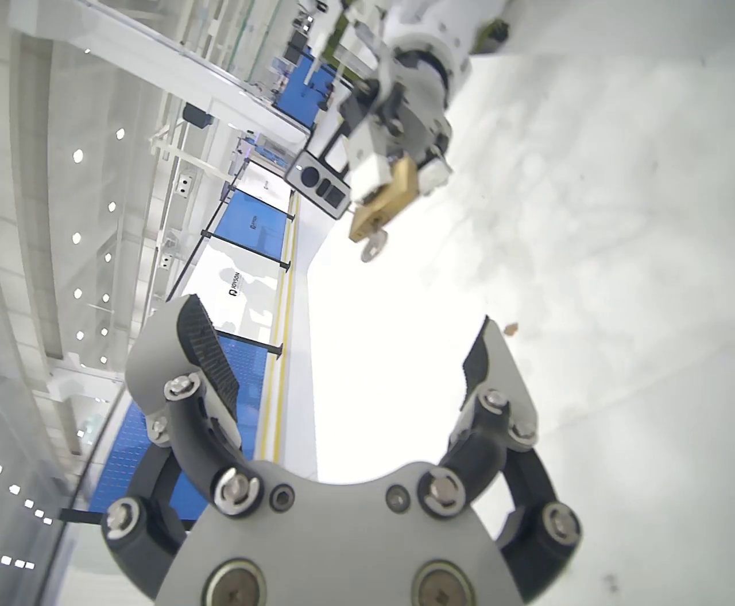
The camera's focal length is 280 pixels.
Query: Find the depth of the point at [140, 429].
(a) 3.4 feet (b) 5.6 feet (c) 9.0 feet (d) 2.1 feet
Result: (b) 5.6 feet
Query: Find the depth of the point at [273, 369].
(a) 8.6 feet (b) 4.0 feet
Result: (a) 8.6 feet
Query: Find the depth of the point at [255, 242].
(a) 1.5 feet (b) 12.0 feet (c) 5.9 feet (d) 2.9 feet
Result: (b) 12.0 feet
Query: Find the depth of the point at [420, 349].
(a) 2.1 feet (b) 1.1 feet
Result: (b) 1.1 feet
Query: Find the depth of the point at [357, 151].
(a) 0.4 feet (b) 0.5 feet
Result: (b) 0.5 feet
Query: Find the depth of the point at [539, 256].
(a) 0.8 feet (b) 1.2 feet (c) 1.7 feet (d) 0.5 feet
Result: (a) 0.8 feet
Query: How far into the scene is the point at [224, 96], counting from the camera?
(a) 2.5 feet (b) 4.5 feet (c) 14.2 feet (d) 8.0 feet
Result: (c) 14.2 feet
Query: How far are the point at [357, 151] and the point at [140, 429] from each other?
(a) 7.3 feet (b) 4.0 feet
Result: (a) 7.3 feet
